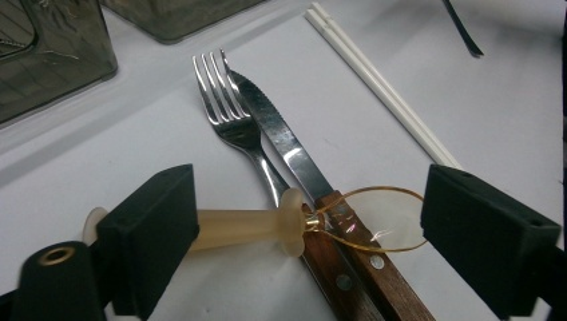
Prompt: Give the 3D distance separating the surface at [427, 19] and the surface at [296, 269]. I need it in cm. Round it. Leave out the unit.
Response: 30

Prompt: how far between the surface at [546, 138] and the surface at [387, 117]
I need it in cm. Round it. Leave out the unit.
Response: 12

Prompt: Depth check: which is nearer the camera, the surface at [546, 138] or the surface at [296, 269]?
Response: surface at [296, 269]

